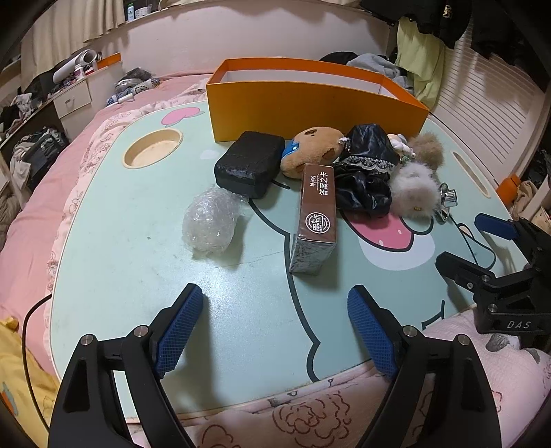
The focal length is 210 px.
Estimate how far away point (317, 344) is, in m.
0.103
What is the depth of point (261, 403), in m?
0.081
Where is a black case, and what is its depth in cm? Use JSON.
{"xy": [251, 162], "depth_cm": 14.3}
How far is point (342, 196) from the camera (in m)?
0.143
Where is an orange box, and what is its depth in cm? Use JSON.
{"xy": [284, 97], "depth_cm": 16.4}
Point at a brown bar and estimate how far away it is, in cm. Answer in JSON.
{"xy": [314, 241], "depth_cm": 9.5}
